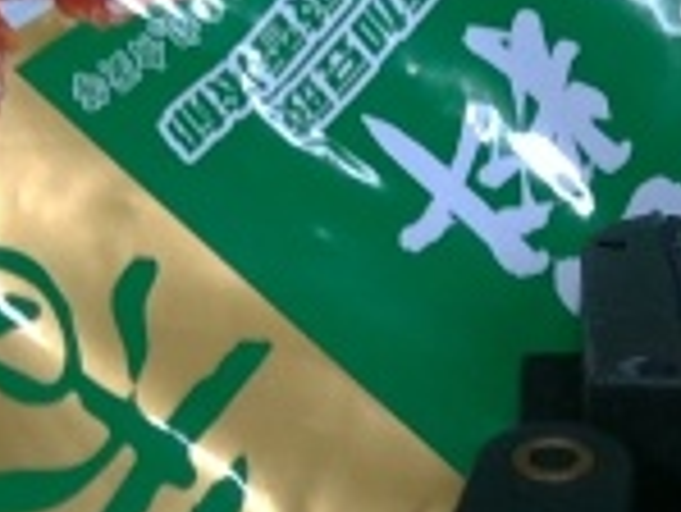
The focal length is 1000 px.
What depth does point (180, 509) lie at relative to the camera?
12.1 cm

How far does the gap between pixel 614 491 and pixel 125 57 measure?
9.0cm

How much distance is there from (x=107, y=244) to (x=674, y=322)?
0.07 metres

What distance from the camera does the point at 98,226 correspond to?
0.13 meters

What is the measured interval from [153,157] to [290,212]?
0.72 inches

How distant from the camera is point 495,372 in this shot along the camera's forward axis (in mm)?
99

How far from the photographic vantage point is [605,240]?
0.09 m

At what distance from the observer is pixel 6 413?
0.419 feet

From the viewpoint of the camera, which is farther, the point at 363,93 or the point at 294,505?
the point at 363,93

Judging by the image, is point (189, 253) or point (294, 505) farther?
point (189, 253)

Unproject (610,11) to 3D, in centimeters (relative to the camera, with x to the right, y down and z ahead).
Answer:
(3.3, -3.1, 11.9)

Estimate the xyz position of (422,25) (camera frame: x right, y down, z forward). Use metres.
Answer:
(0.010, -0.029, 0.124)

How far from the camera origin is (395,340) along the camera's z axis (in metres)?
0.12

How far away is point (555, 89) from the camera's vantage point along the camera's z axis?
12.0 centimetres

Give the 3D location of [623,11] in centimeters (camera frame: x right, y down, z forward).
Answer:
(3.5, -3.1, 11.9)

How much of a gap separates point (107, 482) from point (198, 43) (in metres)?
0.05

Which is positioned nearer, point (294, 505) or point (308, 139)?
point (294, 505)

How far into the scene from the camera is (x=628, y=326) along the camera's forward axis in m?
0.08

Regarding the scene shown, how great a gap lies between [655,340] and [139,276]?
7.0 cm

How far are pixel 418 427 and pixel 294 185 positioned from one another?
0.120 ft

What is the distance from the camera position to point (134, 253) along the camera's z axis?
5.00 inches
